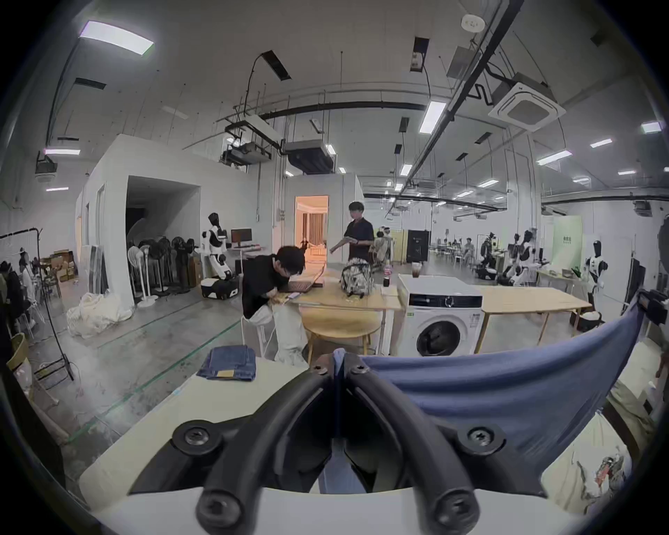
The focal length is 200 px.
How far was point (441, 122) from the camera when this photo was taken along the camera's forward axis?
3011 mm

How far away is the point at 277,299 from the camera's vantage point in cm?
146.6

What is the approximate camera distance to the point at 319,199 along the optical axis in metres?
6.508

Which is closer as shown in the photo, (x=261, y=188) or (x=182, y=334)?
(x=182, y=334)

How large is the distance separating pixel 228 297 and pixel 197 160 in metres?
3.415

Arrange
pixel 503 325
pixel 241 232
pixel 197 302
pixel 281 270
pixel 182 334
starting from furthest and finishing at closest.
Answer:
pixel 241 232
pixel 197 302
pixel 503 325
pixel 182 334
pixel 281 270

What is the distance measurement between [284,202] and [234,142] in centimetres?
264.9

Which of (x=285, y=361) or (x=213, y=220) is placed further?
(x=213, y=220)

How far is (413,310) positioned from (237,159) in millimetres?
6027

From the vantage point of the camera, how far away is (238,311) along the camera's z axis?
2941 millimetres

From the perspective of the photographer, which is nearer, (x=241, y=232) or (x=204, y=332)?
(x=204, y=332)

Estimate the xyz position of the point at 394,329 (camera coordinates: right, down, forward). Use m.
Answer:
(0.476, 0.489, 1.492)

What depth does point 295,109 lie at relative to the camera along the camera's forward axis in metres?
3.139

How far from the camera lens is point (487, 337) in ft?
7.272

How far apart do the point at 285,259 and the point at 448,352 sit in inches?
57.49

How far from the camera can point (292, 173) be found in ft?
21.697

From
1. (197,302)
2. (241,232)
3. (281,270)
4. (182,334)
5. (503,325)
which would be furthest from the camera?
(241,232)

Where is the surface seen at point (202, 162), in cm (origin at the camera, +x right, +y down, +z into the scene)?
(-326.4, -260.4, 373.1)

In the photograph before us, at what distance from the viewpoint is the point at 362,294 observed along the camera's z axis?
154.1 cm

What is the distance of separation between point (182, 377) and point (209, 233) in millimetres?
2486

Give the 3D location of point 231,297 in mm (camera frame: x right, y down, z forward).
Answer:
(-1991, 571, 3491)

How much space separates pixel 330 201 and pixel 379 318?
518.5 centimetres

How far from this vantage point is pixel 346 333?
5.083 ft
